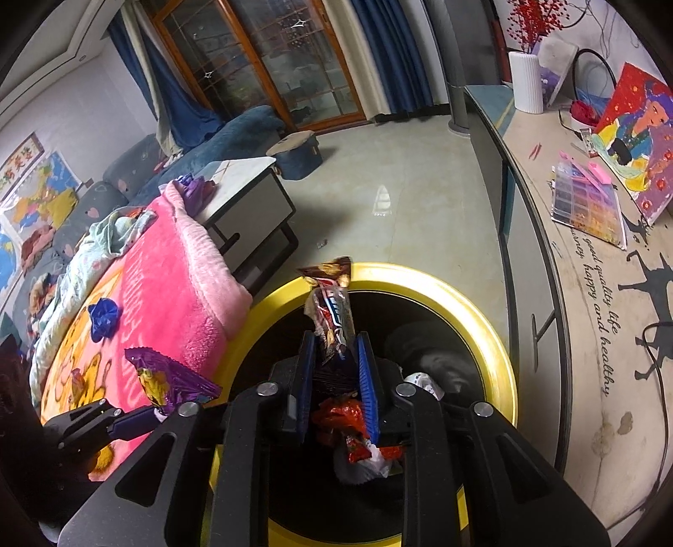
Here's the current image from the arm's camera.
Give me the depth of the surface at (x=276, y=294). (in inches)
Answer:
10.4 inches
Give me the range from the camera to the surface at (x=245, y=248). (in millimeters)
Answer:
916 millimeters
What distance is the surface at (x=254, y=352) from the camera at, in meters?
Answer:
0.258 meters
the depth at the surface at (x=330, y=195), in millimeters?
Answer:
1337 millimeters
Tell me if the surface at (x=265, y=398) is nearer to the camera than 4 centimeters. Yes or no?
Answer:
no
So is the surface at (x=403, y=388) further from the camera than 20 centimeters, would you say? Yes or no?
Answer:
no
